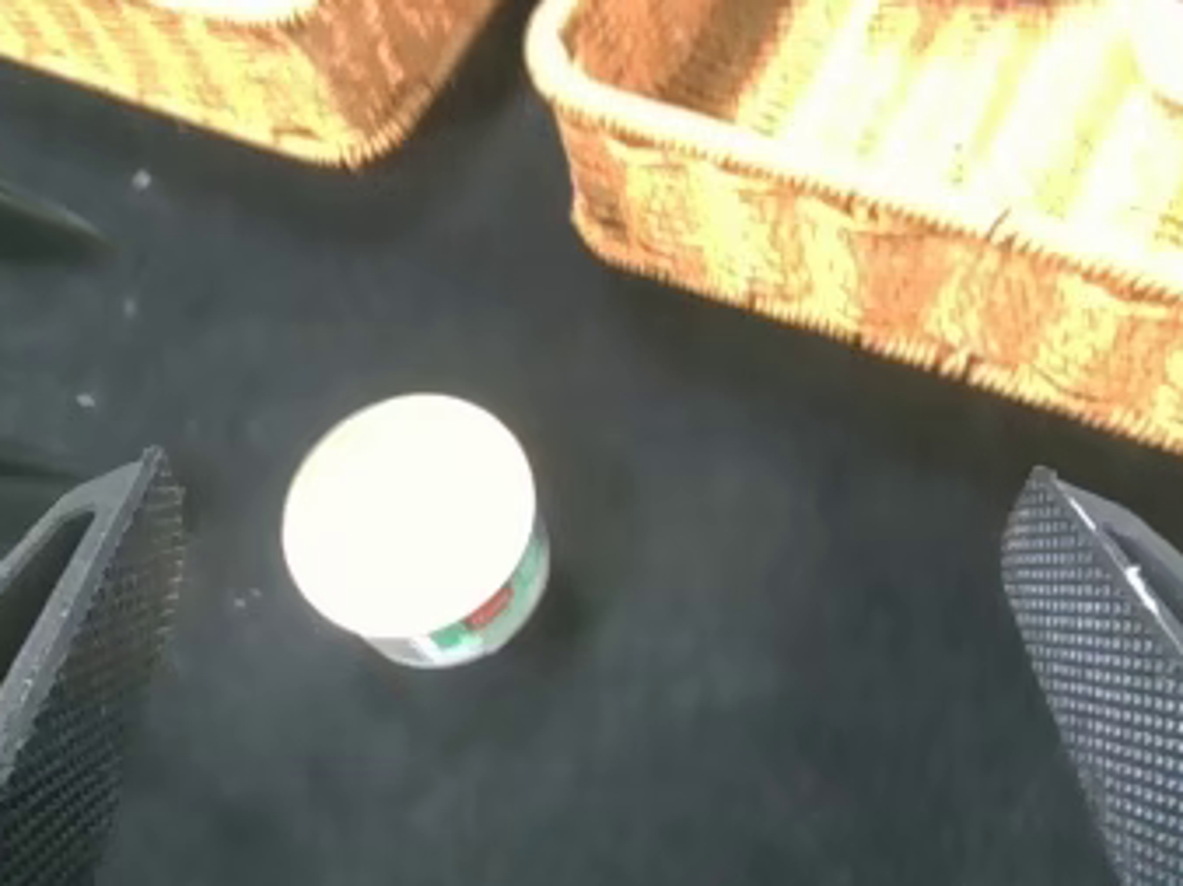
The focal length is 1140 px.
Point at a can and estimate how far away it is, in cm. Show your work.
Pixel: (407, 530)
Edges: (388, 401), (437, 666)
Size in pixels = sqrt((437 - 388)^2 + (666 - 401)^2) = 269 px
Real size: about 7.2 cm
Distance from the camera = focal length * real size / size in pixels = 1140 * 7.2 / 269 = 30.5 cm
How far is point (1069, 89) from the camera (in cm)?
32.9
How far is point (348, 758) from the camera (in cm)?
31.3
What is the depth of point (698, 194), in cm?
29.7
